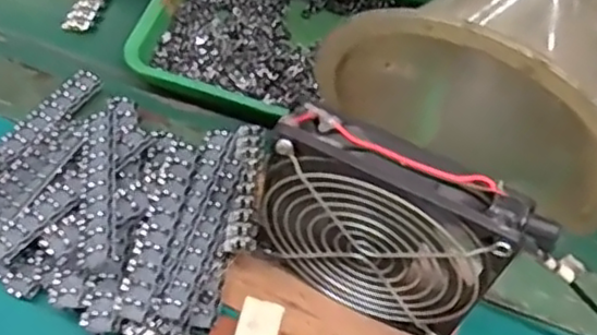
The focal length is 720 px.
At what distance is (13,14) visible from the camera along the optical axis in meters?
0.528

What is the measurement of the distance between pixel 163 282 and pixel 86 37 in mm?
228

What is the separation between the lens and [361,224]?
1.150 ft

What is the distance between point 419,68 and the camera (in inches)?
17.82

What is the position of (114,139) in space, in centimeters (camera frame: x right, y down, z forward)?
(-10.7, -1.7, 41.6)

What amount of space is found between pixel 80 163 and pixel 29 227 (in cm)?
4.7

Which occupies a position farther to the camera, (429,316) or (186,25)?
(186,25)

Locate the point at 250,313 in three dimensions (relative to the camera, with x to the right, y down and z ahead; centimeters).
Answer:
(-2.4, 7.3, 35.6)

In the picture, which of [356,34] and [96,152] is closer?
[356,34]

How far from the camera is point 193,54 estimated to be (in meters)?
0.503

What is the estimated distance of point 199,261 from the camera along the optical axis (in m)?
0.393

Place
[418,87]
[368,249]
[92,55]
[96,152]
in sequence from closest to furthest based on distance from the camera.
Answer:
[368,249], [96,152], [418,87], [92,55]

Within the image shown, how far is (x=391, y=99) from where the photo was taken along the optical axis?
46.1 cm

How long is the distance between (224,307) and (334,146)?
0.399ft

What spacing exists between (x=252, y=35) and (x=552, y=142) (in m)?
0.222

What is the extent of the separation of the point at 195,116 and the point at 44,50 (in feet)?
0.404

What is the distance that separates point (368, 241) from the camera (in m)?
0.357

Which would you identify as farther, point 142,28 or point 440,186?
point 142,28

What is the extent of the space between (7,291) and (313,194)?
0.589 feet

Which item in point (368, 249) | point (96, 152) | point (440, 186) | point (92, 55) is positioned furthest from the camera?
point (92, 55)

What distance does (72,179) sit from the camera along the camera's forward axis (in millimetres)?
403

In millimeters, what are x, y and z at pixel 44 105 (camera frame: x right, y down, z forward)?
(-162, -40, 453)

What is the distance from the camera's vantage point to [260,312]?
358mm
